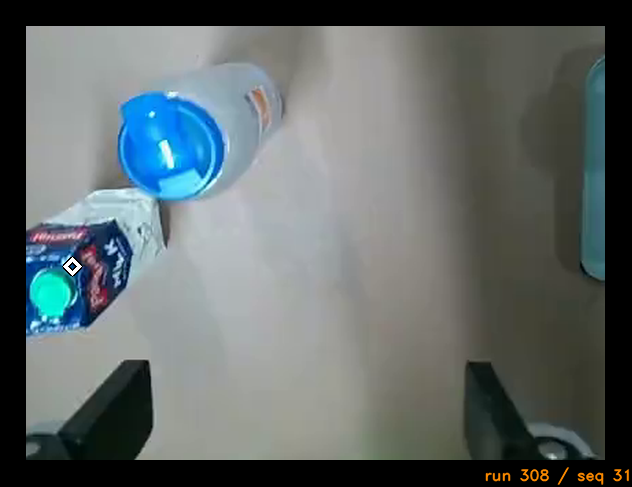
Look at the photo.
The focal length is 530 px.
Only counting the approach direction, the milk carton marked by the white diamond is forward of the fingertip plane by 0.246 meters.
